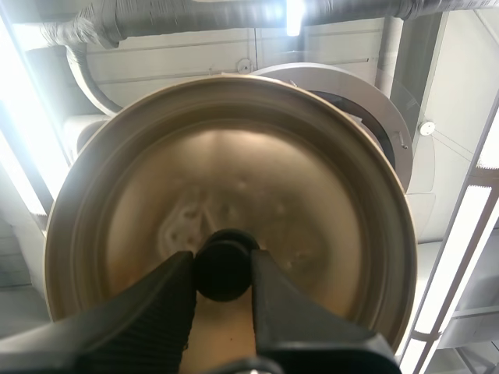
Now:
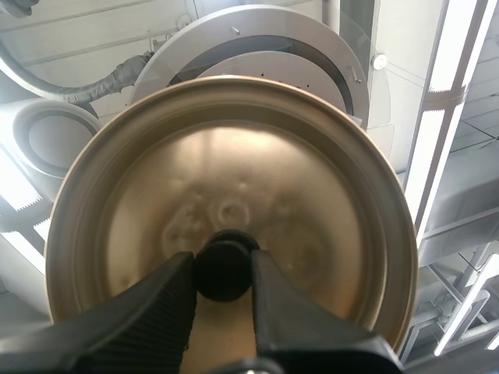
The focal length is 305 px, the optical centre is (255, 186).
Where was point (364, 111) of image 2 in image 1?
[406, 173]
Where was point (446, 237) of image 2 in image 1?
[479, 320]
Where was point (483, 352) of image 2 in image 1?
out of view
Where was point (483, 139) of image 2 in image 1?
out of view
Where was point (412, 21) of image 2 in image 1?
[465, 94]
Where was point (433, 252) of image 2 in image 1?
[462, 334]
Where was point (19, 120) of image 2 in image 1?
[84, 133]
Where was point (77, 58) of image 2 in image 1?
[142, 84]
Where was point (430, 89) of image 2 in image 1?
[478, 165]
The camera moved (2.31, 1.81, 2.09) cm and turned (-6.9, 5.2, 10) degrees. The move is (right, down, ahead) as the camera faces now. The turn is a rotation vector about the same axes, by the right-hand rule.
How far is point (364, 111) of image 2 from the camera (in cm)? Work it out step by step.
Same point in image 1: (406, 173)
Lens distortion: small
Corrected for the turn = (406, 173) rotated by (6.9, -5.2, -10) degrees = (368, 114)
Parallax in x = 368 - 364 = 4 px, too small to triangulate
Depth ≈ 124.4 cm
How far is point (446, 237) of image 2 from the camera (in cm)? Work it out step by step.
Same point in image 1: (479, 320)
Lens distortion: small
Corrected for the turn = (479, 320) rotated by (6.9, -5.2, -10) degrees = (447, 238)
Parallax in x = 447 - 446 = 1 px, too small to triangulate
Depth ≈ 229.7 cm
